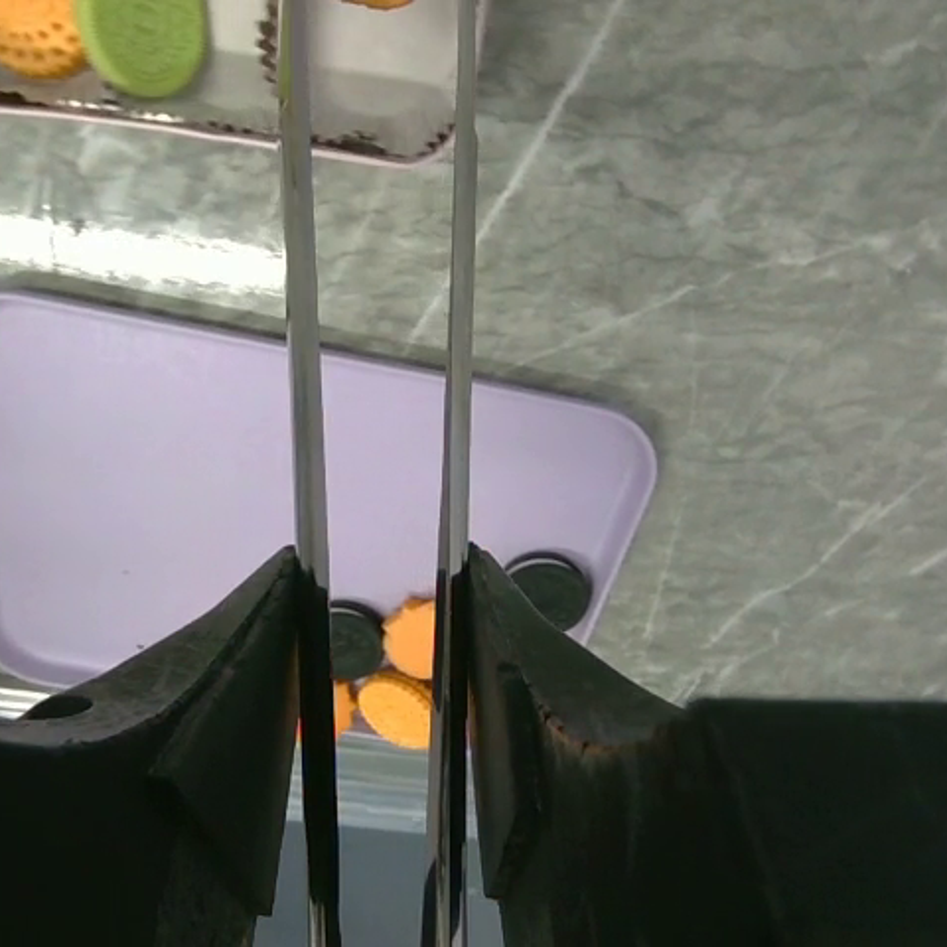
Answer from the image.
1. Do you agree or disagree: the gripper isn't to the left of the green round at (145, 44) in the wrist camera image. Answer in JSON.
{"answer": "agree"}
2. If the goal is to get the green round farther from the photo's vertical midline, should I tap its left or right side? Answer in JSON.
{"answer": "right"}
